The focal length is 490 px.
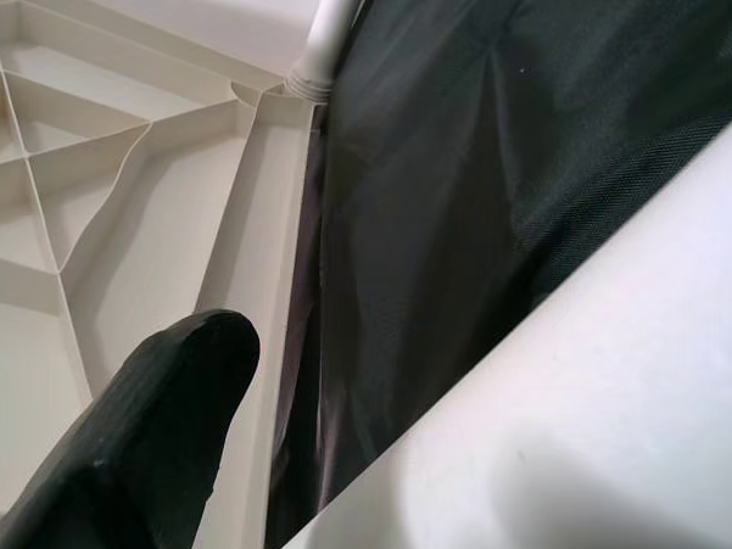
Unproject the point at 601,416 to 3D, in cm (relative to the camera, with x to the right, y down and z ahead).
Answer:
(2.5, 1.5, 5.4)

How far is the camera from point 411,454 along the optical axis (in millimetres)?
78

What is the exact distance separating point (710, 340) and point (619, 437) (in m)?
0.014

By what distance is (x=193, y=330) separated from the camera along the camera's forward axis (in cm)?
7.9

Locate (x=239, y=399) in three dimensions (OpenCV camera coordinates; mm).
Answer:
(-26, 26, 101)

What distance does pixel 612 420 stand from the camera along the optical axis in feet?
0.175

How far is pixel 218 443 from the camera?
0.303 feet

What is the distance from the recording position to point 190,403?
7.7 cm

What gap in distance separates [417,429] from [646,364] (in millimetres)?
40

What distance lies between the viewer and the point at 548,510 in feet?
0.174

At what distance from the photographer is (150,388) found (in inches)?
2.65

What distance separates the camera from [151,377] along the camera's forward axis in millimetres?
69

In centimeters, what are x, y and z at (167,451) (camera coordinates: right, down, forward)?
(-2.8, 2.5, 7.0)

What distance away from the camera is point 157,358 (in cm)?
7.3

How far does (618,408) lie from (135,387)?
0.061 metres

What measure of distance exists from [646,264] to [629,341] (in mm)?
11

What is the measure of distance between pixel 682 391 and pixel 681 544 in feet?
0.047
